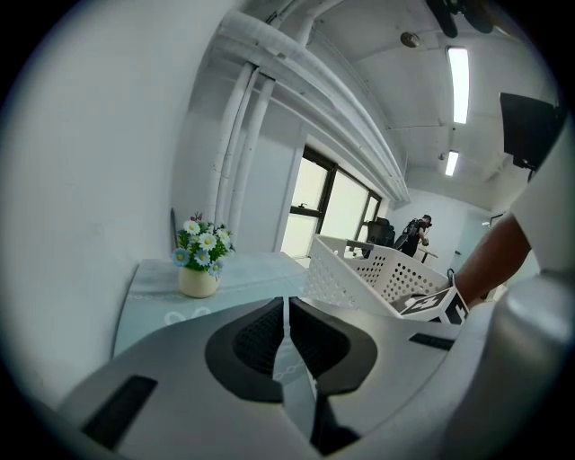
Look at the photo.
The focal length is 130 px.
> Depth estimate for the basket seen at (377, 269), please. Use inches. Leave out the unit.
12.2
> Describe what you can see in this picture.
A gripper with black fingers points towards a pale table holding a pot of flowers and a white plastic basket, in a white room with pipes, windows and a person in the background.
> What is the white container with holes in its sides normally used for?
It is normally used for holding and carrying things.
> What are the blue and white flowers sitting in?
The flowers are in a small cream-coloured pot.
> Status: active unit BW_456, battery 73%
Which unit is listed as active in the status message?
The active unit is BW_456.
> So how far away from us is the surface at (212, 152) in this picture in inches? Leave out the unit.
35.5
